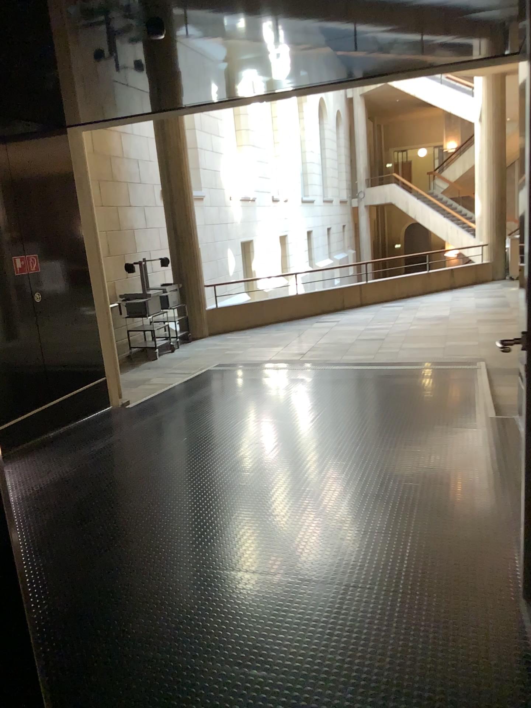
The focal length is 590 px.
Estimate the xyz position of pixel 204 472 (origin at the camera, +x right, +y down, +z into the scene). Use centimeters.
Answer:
(-41, 88, 407)

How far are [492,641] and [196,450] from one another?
2.62 m

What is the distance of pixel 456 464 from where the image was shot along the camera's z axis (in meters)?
3.81

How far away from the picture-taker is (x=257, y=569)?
9.09 ft

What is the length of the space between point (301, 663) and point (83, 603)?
3.36 feet

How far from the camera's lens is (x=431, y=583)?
2.55m

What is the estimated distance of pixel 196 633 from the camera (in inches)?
91.2

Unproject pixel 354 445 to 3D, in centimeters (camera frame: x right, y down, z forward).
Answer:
(66, 73, 434)

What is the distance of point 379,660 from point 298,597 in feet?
1.67

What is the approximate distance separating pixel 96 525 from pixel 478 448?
2.53m

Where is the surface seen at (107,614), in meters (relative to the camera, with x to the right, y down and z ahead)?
(-0.66, 1.12, 2.47)

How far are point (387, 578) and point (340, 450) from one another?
5.48 feet

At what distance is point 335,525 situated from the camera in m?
3.20

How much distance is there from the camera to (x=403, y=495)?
138 inches

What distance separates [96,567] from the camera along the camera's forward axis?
2.85 m

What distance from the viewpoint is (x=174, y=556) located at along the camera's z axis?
294 cm

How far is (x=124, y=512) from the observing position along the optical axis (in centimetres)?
351
